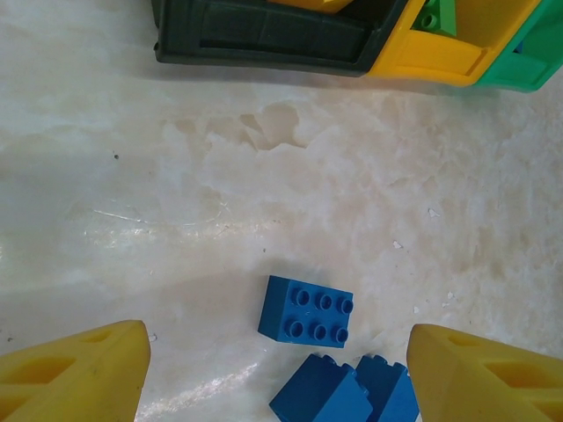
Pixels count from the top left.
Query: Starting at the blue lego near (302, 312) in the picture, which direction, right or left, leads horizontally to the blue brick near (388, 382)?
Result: right
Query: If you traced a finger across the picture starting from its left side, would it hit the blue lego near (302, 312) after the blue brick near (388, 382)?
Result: no
